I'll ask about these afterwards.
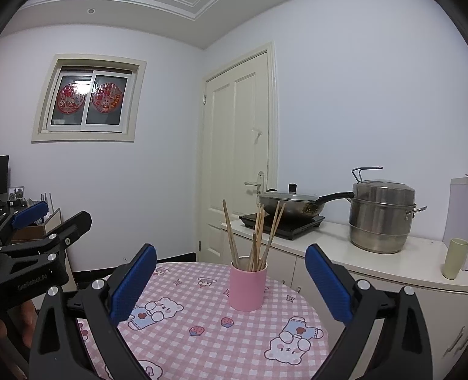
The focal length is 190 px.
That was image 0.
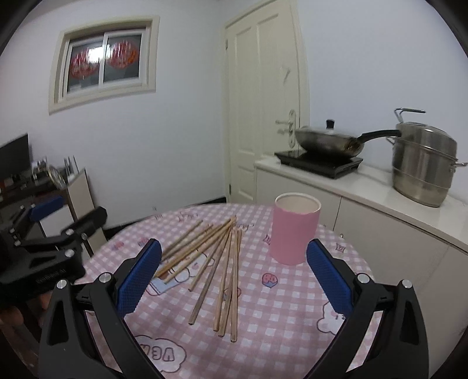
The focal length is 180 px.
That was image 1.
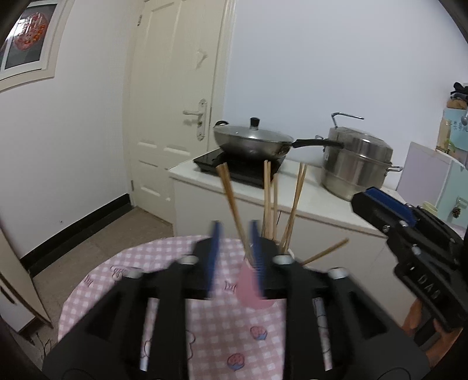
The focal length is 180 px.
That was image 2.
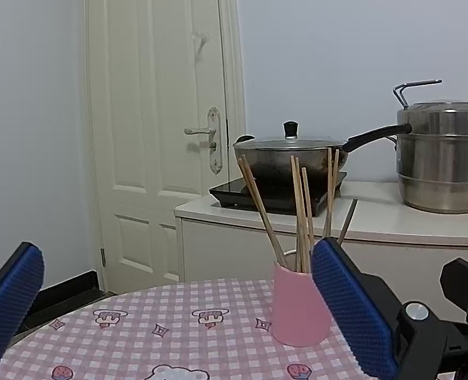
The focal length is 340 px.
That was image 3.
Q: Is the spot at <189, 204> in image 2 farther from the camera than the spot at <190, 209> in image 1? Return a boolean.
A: True
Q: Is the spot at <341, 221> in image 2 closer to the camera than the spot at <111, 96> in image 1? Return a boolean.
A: True
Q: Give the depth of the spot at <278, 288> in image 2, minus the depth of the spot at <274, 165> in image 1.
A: -628 mm.
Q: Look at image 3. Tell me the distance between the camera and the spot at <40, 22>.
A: 1376 mm.
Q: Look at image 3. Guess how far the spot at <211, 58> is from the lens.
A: 1236 mm.
